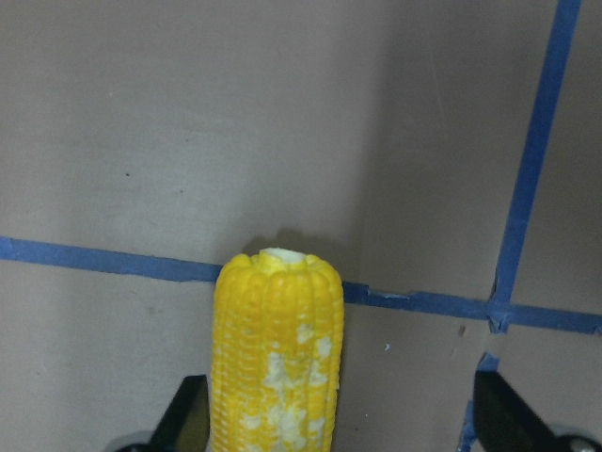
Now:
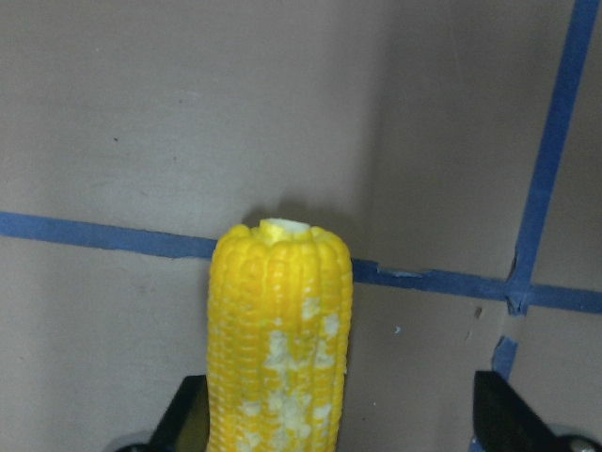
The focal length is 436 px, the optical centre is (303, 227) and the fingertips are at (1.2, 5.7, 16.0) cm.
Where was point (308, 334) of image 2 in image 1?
[303, 356]
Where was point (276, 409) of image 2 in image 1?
[274, 423]
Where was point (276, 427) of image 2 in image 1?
[274, 440]
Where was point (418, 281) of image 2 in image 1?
[405, 302]
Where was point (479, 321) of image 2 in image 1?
[463, 339]
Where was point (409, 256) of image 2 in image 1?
[397, 279]
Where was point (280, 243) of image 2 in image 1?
[278, 273]
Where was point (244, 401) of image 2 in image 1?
[245, 416]
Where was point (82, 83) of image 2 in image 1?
[96, 124]
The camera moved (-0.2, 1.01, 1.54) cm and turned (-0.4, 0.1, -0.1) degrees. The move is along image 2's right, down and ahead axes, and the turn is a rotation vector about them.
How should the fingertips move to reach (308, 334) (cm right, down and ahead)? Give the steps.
Same point in image 1: (303, 356)
Lens distortion: small
With the camera's turn undone = (303, 356) rotated by (0.4, -0.1, 0.1) degrees = (302, 353)
Parallax in y = 353 - 334 = 19 px
Pixels from centre = 353 - 227 = 126 px
Depth = (focal length · move down - pixels from centre · move ahead) / parallax = (436 · 1.01 - 126 · 1.54) / 19 = (440.36 - 194.04) / 19 = 246.32 / 19 = 13.0 cm
Right of the camera = (x - centre x) · depth / focal length = (308 - 303) · 13.0 / 436 = 0.1 cm
Down from the camera = (y - centre y) · depth / focal length = (334 - 227) · 13.0 / 436 = 3.2 cm
From the fingertips = (right, down, depth) - fingertips = (0.1, 3.2, 13.0) - (1.2, 5.7, 16.0) = (-1.1, -2.5, -3.0) cm
Would closing now pinch that exact spot? no
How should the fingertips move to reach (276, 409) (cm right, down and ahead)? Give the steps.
Same point in image 1: (274, 423)
Lens distortion: small
With the camera's turn undone = (274, 423) rotated by (0.4, -0.1, 0.1) degrees = (273, 419)
Parallax in y = 419 - 409 = 10 px
Pixels from centre = 419 - 227 = 192 px
Depth = (focal length · move down - pixels from centre · move ahead) / parallax = (436 · 1.01 - 192 · 1.54) / 10 = (440.36 - 295.68) / 10 = 144.68 / 10 = 14.5 cm
Right of the camera = (x - centre x) · depth / focal length = (276 - 303) · 14.5 / 436 = -0.9 cm
Down from the camera = (y - centre y) · depth / focal length = (409 - 227) · 14.5 / 436 = 6.1 cm
From the fingertips = (right, down, depth) - fingertips = (-0.9, 6.1, 14.5) - (1.2, 5.7, 16.0) = (-2.1, 0.4, -1.5) cm
Would closing now pinch that exact spot? maybe
